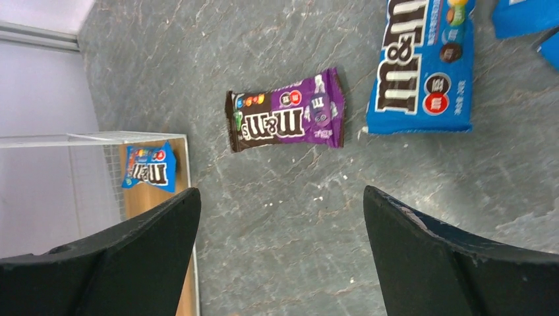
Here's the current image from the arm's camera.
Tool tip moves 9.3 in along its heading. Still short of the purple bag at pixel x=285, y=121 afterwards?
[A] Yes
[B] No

[B] No

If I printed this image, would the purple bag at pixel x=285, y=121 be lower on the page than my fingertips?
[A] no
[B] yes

[A] no

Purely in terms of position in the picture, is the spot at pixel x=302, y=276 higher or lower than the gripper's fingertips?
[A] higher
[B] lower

[B] lower

